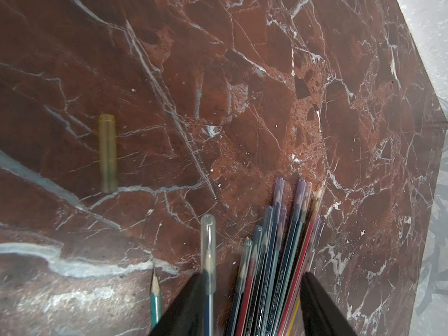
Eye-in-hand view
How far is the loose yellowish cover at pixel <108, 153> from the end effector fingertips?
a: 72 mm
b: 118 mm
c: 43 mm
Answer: b
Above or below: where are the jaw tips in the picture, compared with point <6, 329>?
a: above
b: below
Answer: a
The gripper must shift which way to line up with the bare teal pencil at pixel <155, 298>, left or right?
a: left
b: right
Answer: a
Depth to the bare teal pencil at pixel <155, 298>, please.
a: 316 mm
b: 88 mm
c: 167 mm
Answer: c
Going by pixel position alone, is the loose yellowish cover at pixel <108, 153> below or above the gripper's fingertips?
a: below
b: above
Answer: b
